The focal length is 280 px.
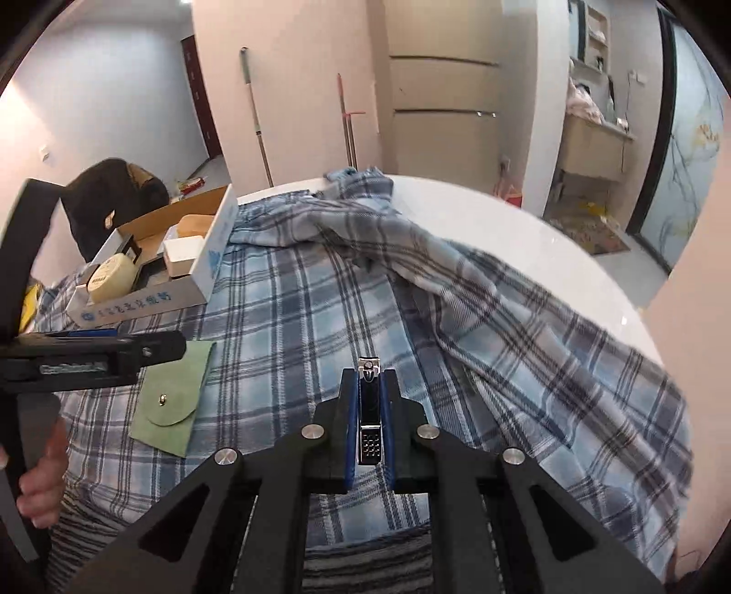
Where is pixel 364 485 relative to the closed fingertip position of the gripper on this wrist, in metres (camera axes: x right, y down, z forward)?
(-0.001, 0.063, 0.003)

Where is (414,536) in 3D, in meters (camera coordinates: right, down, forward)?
(0.021, 0.097, 0.087)

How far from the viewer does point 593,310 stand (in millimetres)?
198

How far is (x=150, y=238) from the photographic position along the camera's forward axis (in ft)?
1.111

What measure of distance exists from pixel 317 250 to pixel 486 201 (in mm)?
234

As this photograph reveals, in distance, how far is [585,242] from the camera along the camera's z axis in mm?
1424

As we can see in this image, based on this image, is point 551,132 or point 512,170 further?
point 512,170

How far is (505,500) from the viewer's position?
50 mm

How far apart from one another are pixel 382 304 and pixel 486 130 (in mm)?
1270

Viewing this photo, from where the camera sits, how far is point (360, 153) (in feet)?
4.895

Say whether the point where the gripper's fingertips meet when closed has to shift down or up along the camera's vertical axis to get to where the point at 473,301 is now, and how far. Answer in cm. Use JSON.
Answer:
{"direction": "up", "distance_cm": 3.9}

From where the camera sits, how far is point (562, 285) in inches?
8.77

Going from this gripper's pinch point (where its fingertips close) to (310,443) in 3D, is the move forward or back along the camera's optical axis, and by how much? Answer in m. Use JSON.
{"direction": "back", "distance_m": 0.057}

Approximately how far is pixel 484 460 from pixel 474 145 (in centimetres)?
137.4

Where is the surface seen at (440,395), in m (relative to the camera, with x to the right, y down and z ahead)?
(0.047, 0.056, 0.163)

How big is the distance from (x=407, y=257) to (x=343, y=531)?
192 mm

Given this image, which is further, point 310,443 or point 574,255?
point 574,255

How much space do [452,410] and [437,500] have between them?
0.367 feet

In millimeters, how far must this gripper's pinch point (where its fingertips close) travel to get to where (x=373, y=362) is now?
13

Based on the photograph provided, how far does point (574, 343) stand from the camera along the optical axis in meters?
0.172

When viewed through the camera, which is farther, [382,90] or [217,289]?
[382,90]

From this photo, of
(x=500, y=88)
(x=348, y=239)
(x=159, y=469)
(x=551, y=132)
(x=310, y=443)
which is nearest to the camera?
(x=310, y=443)

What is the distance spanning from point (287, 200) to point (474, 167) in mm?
1184

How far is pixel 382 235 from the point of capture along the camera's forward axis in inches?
8.71

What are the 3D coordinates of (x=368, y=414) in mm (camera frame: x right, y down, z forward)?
(2, 43, 106)

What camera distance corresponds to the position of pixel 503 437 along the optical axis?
12.9cm

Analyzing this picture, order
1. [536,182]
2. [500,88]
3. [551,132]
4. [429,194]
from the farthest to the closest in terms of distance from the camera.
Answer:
[536,182], [551,132], [500,88], [429,194]
